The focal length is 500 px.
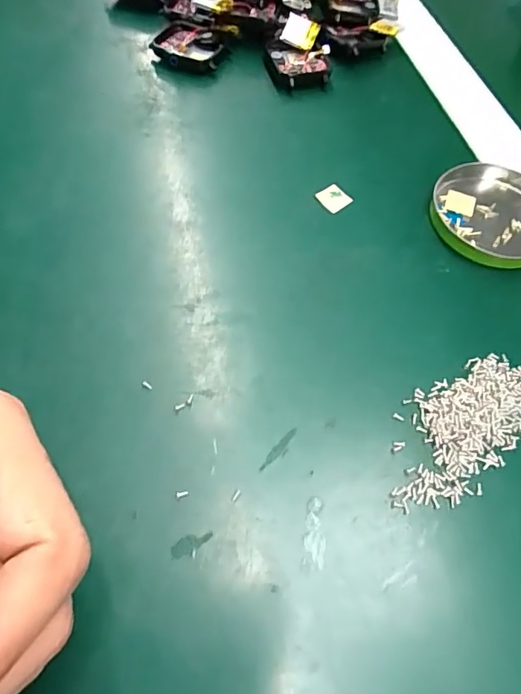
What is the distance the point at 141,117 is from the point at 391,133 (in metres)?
0.15

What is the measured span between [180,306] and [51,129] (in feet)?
0.50

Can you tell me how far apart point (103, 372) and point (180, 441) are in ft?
0.15

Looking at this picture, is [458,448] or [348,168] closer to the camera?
[458,448]

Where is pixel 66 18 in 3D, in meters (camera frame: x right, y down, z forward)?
(-0.139, -0.236, 0.341)

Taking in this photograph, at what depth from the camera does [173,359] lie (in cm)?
21.4

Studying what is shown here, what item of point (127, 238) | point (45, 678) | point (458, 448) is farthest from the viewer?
point (127, 238)

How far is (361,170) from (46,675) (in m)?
0.26

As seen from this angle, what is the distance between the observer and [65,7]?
34.7cm

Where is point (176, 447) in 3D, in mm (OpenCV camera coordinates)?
(-33, 39, 199)

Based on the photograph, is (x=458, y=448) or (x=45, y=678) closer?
(x=45, y=678)

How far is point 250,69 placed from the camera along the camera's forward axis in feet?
1.03

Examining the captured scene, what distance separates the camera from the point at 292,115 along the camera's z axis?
0.29 meters

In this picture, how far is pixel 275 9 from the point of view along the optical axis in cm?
31.4

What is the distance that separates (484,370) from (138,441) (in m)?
0.15

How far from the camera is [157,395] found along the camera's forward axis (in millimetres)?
207

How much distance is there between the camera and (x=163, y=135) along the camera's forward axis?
0.926 ft

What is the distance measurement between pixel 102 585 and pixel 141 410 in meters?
0.06

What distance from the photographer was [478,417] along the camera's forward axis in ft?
0.67

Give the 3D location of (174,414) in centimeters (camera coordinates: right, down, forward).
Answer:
(-3.5, 2.7, 20.5)

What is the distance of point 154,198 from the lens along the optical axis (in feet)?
0.85

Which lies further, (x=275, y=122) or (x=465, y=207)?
(x=275, y=122)

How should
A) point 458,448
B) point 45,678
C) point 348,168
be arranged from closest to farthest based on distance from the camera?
1. point 45,678
2. point 458,448
3. point 348,168
